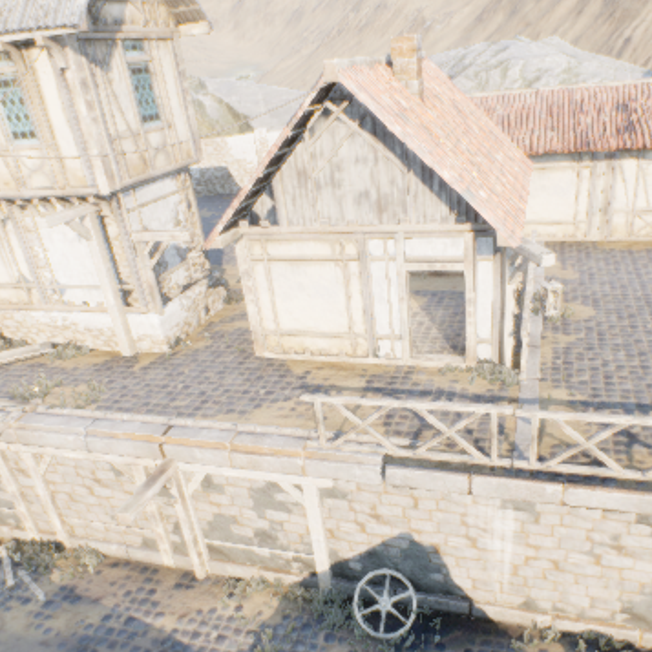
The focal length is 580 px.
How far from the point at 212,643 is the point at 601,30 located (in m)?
58.0

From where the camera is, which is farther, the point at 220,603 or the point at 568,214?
the point at 568,214

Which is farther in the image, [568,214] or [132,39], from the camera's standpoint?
[568,214]

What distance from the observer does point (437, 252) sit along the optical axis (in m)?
11.6

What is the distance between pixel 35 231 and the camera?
14816mm

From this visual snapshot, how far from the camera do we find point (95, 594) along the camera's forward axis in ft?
39.8

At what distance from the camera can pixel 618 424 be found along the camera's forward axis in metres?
8.10

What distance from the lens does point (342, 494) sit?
1023 centimetres

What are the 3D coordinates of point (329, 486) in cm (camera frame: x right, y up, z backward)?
(9, -284, -1008)

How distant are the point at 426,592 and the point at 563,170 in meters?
14.0

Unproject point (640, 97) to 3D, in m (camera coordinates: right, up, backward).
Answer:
(10.15, 7.28, -18.76)

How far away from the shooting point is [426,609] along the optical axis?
10.5 metres

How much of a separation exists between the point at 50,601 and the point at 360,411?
7.62m

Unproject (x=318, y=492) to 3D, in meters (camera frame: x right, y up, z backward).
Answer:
(-0.11, -3.02, -10.37)

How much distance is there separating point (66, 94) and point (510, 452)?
35.9ft

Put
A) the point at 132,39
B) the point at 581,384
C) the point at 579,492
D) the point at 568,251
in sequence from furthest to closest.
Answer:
1. the point at 568,251
2. the point at 132,39
3. the point at 581,384
4. the point at 579,492

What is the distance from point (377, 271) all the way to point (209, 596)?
747 centimetres

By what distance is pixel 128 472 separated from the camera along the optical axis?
38.5 feet

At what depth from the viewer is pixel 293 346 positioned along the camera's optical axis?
13.6 meters

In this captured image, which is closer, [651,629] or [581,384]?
[651,629]

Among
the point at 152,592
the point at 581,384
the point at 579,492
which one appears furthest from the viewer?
the point at 152,592

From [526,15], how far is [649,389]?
65627 millimetres

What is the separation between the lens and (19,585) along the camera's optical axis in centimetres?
1268
